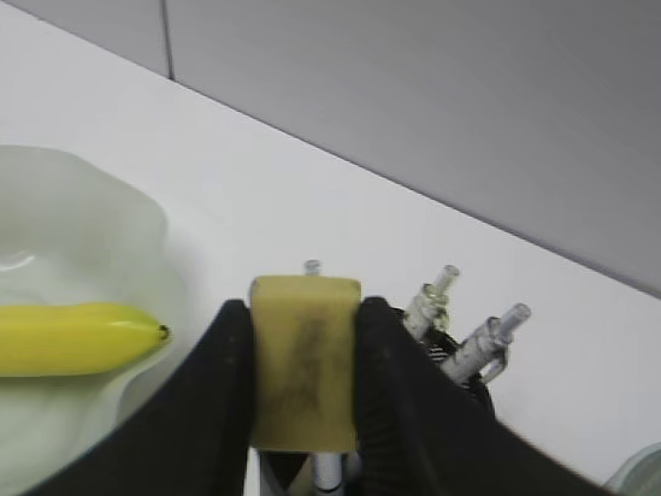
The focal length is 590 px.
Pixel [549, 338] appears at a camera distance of 32.5 cm.
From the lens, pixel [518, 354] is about 31.9 cm away.
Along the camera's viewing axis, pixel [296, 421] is 11.4 cm out.
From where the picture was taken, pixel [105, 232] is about 30.1 cm away.
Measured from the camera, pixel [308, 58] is 36.2 cm away.
